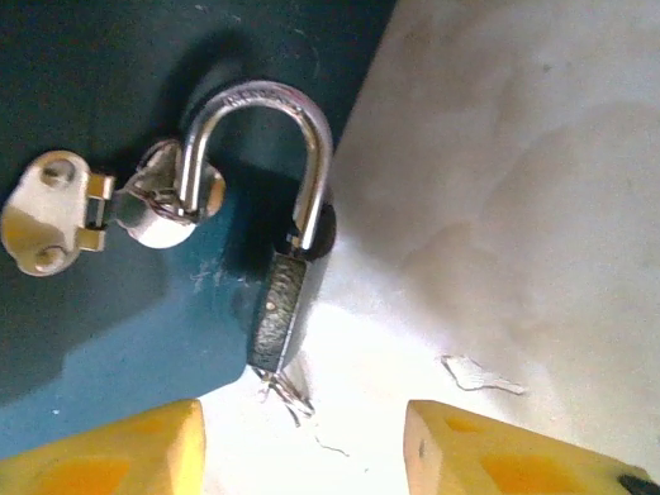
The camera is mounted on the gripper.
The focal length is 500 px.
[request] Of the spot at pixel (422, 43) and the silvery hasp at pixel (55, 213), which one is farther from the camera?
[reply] the spot at pixel (422, 43)
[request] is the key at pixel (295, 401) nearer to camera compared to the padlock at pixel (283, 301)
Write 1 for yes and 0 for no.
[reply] 0
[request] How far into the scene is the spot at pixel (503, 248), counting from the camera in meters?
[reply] 0.09 m
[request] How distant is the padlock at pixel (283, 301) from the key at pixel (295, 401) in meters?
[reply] 0.05 m
